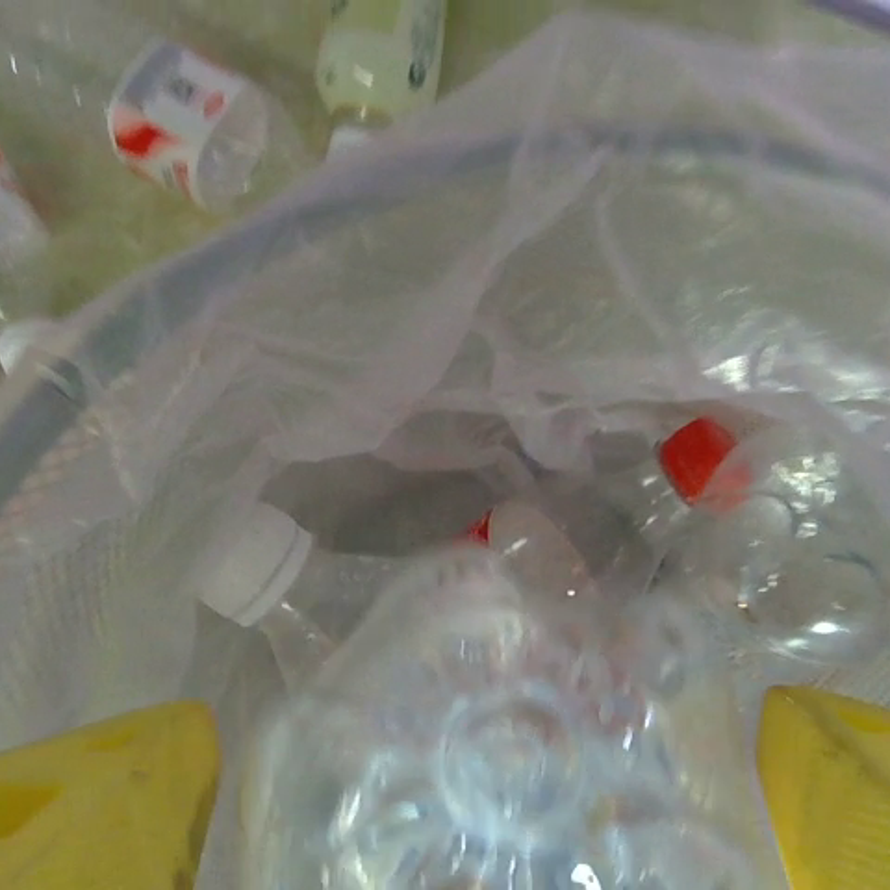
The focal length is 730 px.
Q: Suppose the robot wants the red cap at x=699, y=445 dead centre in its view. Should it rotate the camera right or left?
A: Right
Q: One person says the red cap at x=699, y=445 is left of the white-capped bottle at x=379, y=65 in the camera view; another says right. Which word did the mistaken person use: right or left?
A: Left
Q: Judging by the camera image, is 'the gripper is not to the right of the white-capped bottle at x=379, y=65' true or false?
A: False
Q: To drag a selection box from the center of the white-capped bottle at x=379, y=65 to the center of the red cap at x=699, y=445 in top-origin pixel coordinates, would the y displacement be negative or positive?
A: Positive
